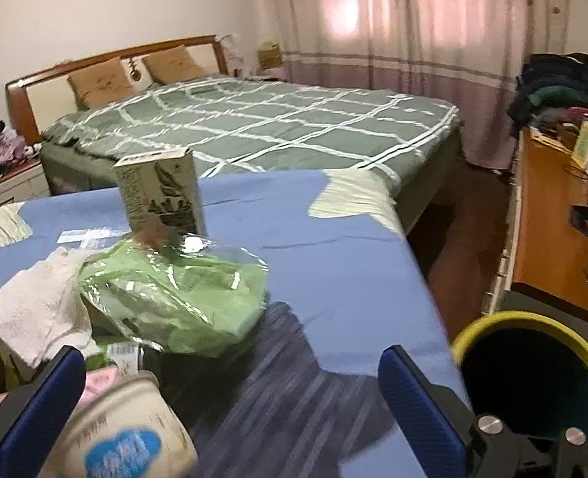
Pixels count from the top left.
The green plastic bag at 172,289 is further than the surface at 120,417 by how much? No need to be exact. 11 centimeters
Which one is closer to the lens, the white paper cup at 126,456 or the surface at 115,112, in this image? the white paper cup at 126,456
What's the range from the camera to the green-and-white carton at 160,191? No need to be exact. 32 centimeters
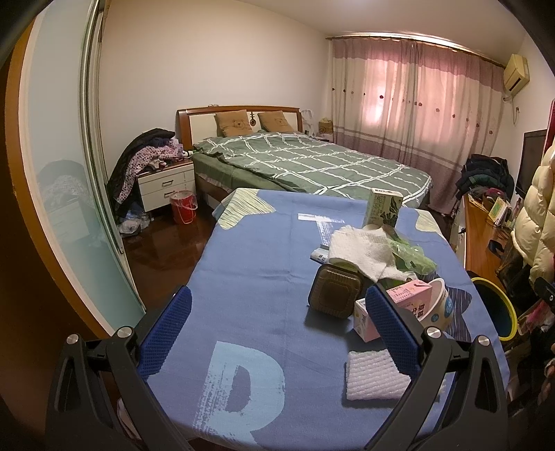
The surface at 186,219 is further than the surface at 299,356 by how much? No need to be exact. 164 centimeters
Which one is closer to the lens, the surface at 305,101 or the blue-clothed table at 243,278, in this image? the blue-clothed table at 243,278
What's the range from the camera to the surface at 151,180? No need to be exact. 167 centimeters
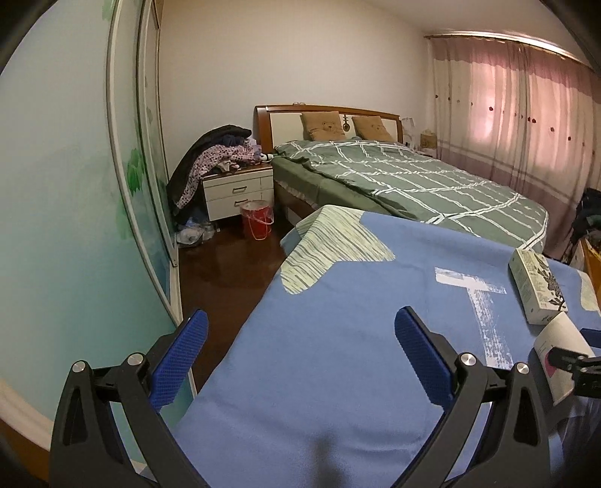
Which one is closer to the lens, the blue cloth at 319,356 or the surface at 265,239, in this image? the blue cloth at 319,356
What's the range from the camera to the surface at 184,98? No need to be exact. 154 centimeters
